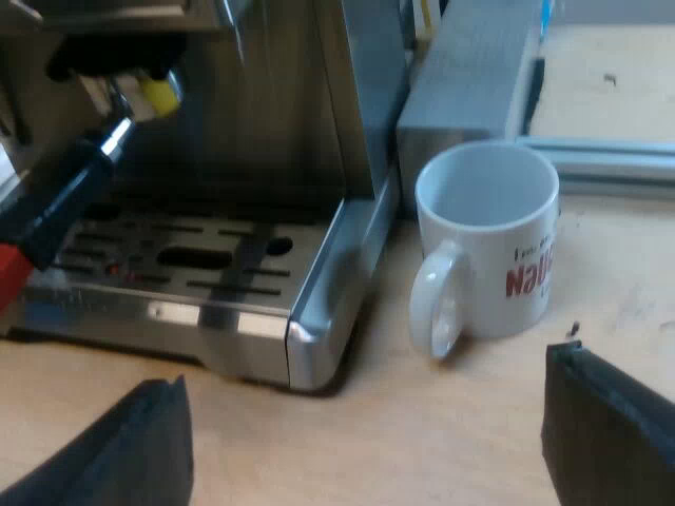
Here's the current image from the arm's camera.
(1) What's the camera depth reading for pixel x=392, y=461?
Solution: 14.5 in
(2) the glossy white mug at pixel x=489, y=242 further than 30 in from cam
Solution: no
(3) Estimate depth: pixel x=303, y=120.
Solution: 16.7 in
(4) Depth reading at pixel x=4, y=423?
Solution: 17.1 in
